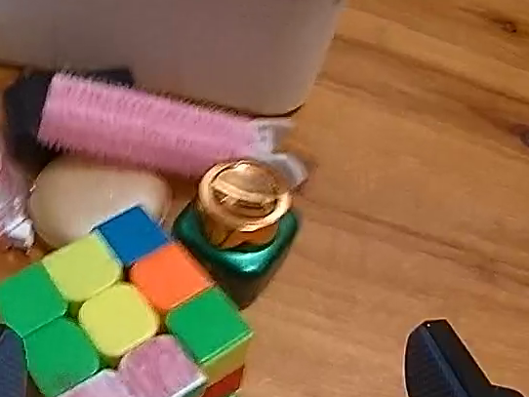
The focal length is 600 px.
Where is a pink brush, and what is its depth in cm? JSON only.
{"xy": [87, 117], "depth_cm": 21.3}
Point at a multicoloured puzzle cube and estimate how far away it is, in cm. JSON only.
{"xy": [124, 385], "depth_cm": 14.2}
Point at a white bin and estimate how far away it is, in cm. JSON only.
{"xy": [227, 16], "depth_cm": 23.6}
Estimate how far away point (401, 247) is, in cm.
24.4
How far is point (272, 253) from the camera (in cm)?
20.7
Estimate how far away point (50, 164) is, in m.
0.234
